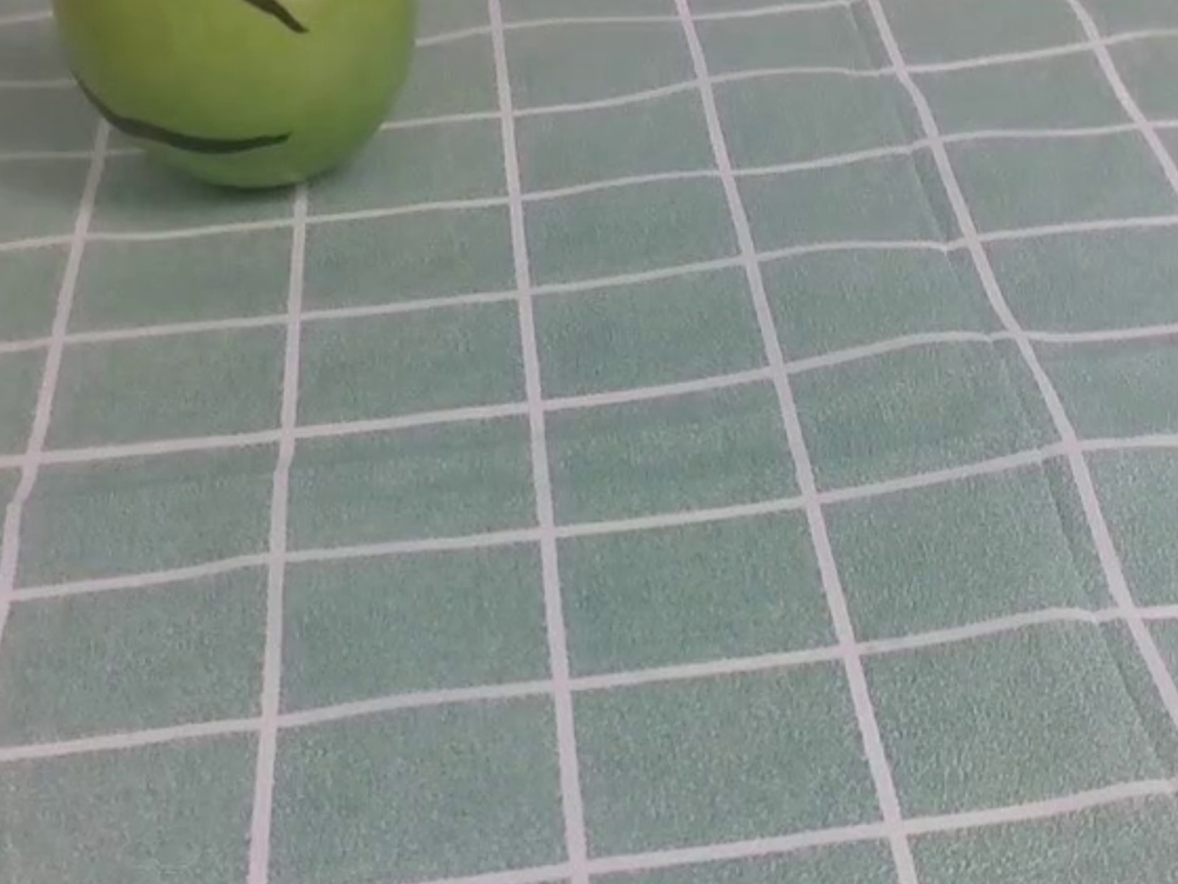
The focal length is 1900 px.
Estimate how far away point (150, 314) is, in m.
0.41
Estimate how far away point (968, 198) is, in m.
0.42
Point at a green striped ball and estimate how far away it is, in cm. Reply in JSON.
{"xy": [234, 15], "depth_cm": 39.5}
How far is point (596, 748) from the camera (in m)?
0.31
